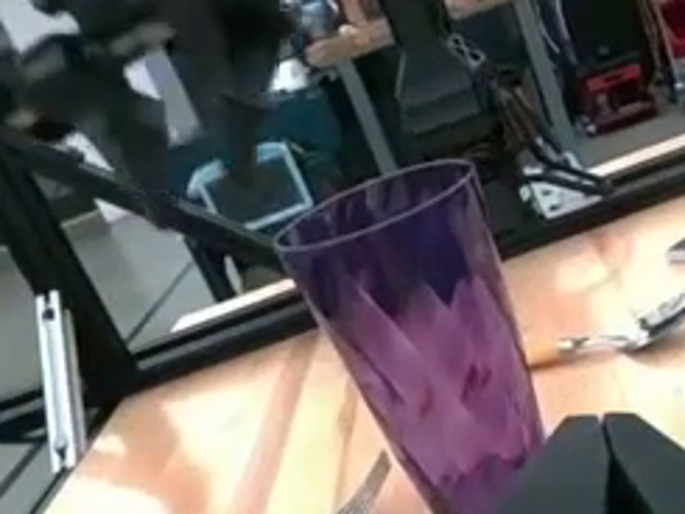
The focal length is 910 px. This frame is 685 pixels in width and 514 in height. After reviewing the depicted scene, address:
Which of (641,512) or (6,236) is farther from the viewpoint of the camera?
(6,236)

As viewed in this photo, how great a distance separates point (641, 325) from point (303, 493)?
0.215 meters

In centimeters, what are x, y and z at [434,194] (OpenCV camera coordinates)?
(4.2, -2.7, 39.7)

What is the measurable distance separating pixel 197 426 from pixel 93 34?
0.346 meters

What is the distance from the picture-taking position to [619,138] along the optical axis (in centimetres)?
383.3

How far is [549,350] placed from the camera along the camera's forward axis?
532mm

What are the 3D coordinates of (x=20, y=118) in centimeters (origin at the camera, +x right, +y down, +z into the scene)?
(-13.2, -5.8, 41.2)

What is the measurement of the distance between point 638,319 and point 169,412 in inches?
14.78

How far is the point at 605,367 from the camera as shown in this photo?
1.626 ft

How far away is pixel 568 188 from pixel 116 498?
0.418m

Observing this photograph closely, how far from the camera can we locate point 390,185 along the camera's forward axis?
0.406 m

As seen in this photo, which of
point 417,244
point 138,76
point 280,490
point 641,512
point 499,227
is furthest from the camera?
point 499,227

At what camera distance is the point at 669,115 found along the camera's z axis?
386.4 cm

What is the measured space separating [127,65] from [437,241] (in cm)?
15.4

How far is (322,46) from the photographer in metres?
2.823

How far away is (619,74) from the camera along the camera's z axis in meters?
4.058

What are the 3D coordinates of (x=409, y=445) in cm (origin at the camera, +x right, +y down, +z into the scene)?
(3.0, 8.0, 38.3)

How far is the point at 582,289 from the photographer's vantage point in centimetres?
61.1

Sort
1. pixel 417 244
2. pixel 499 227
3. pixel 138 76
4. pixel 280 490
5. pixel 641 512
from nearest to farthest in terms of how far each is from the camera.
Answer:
pixel 641 512, pixel 417 244, pixel 138 76, pixel 280 490, pixel 499 227

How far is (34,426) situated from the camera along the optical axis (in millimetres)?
823

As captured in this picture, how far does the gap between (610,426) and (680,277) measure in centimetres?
50.2

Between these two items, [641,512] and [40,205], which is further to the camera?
[40,205]
